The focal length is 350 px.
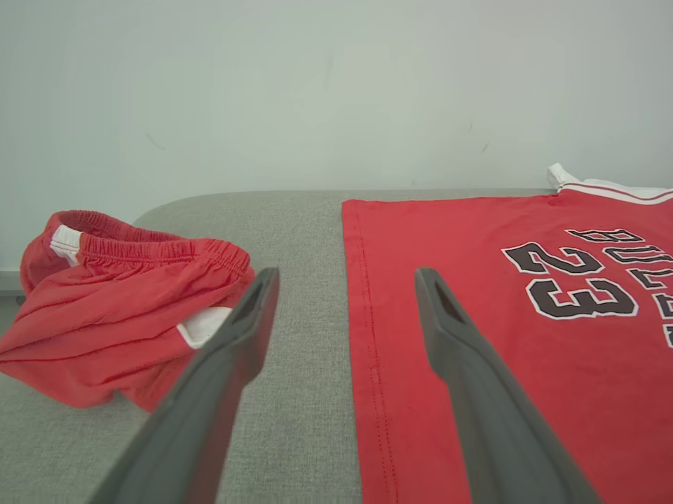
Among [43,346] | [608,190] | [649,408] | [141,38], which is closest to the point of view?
[649,408]

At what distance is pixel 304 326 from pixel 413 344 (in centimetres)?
7.8

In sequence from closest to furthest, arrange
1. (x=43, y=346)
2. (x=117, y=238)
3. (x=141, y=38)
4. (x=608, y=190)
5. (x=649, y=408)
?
(x=649, y=408) → (x=43, y=346) → (x=117, y=238) → (x=608, y=190) → (x=141, y=38)

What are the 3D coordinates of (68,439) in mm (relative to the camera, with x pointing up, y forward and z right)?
(-114, 205, -163)

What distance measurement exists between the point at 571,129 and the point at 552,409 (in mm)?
532

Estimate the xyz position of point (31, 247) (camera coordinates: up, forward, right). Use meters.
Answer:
(0.003, 0.256, -0.233)

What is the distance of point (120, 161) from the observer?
0.597 meters

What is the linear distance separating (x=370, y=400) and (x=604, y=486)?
0.408 ft

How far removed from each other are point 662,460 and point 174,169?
68.3 cm

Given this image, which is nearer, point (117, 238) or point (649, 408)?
point (649, 408)

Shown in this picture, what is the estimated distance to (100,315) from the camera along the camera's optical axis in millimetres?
212

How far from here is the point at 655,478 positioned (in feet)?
0.535

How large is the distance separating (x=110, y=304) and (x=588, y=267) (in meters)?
0.358

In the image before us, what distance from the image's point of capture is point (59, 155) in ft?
1.946

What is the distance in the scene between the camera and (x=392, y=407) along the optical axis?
0.655 feet

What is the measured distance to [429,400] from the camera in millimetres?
202

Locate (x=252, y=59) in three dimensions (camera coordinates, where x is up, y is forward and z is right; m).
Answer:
(0.289, 0.501, -0.127)

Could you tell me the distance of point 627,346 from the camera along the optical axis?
0.721 ft

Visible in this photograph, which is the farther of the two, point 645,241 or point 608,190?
point 608,190

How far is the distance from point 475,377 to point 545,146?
628 mm

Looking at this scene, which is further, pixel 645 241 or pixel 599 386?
pixel 645 241

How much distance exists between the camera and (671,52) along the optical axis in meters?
0.473

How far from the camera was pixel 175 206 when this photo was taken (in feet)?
1.471
